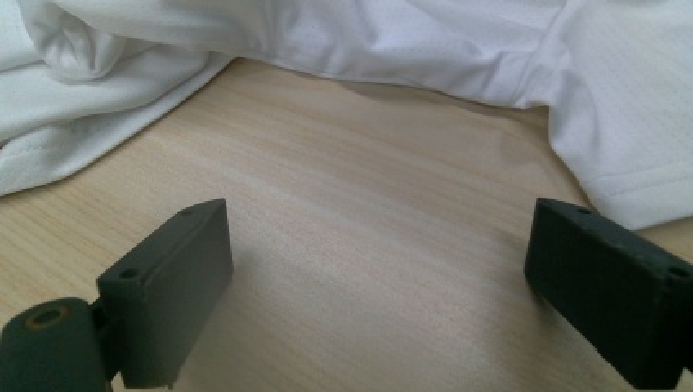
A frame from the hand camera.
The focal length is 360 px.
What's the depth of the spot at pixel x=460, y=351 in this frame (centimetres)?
9.4 cm
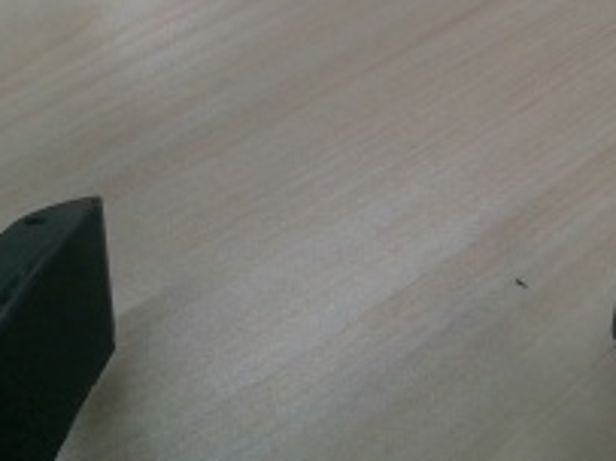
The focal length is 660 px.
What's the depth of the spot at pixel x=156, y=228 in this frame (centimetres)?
12.5 cm
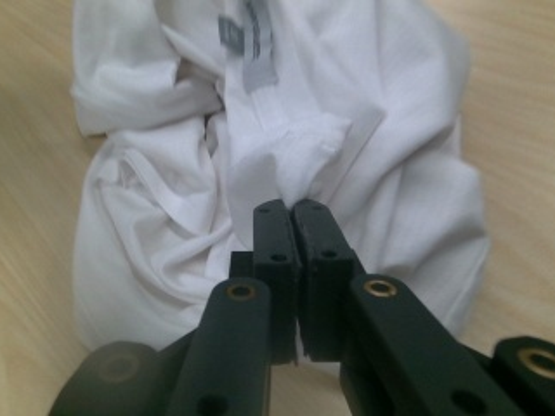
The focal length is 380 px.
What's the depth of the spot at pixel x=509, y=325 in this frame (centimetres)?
15.1 cm
